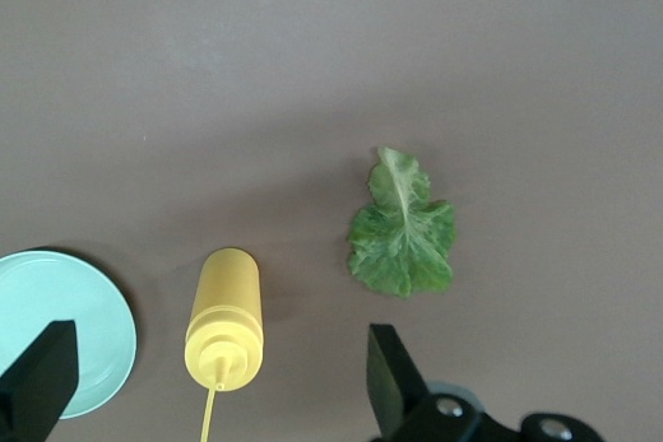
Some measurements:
Estimate the lettuce leaf located at <403, 233>'s real width, not how big it looks in the image.
Options: 10.9 cm | 80.8 cm | 41.4 cm | 21.3 cm

10.9 cm

